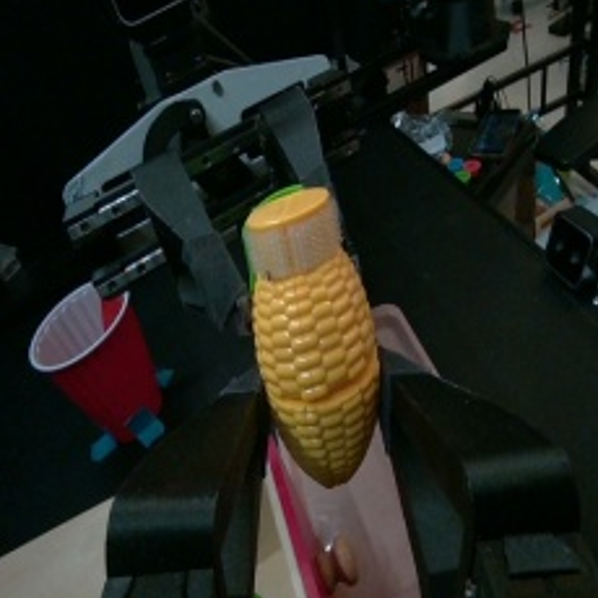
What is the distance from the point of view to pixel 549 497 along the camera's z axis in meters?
0.071

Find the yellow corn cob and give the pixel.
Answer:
[318,334]

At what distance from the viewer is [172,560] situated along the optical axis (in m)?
0.070

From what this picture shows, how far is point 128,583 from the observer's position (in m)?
0.070

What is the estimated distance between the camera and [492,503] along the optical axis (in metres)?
0.070

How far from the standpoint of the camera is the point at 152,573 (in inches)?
2.77

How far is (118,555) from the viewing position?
0.070 meters
